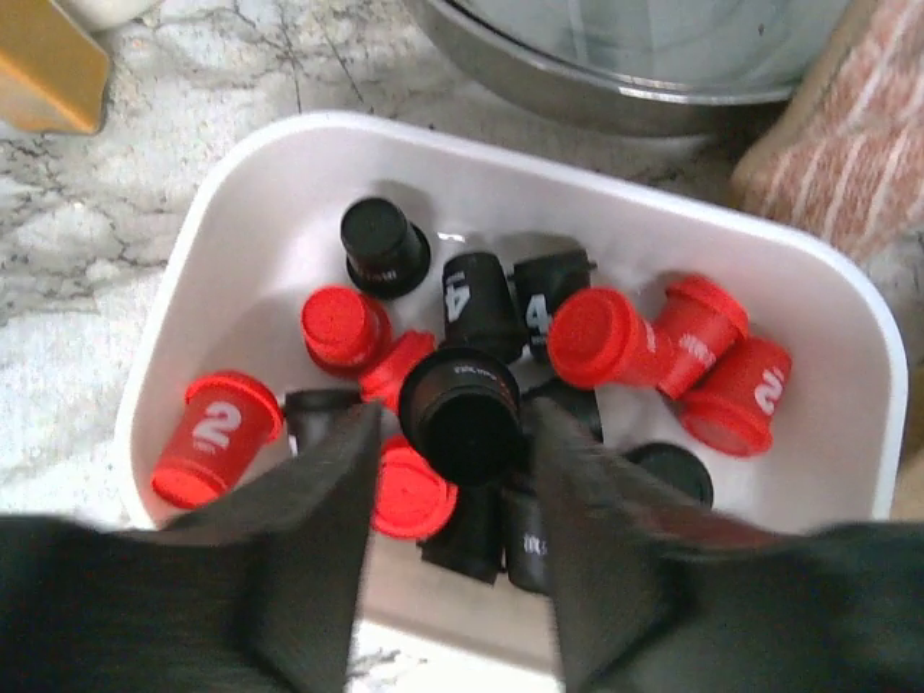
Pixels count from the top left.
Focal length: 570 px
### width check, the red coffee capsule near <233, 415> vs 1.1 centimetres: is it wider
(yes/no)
yes

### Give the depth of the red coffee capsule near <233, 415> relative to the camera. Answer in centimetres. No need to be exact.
19 centimetres

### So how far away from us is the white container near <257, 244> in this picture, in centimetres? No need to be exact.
23 centimetres

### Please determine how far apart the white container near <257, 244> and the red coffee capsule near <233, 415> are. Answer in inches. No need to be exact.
3 inches

